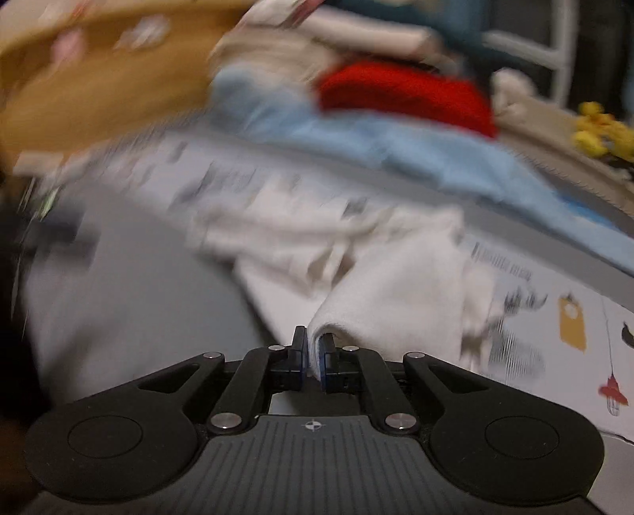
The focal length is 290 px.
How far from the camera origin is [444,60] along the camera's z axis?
0.701 metres

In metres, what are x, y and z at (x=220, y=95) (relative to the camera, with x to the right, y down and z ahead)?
(-0.358, -0.644, 0.956)

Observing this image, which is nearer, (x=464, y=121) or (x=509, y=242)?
(x=509, y=242)

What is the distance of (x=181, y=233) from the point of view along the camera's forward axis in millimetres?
486

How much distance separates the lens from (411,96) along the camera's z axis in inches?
26.79

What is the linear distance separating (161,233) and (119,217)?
0.154m

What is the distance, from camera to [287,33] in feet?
2.788

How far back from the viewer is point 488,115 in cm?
70.8

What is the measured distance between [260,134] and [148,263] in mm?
680

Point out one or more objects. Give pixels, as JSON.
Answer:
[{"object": "white garment", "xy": [388, 285]}]

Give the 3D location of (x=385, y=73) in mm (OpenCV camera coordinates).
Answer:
(205, -561, 723)

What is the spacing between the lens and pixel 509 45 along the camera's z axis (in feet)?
3.875

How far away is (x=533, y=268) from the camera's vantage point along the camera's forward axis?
42.7cm

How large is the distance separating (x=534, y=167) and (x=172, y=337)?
4.009ft

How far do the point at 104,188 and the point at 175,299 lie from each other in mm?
548

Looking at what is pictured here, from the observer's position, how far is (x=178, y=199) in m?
0.586

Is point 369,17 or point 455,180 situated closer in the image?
point 455,180

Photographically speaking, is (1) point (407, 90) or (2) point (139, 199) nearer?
(2) point (139, 199)
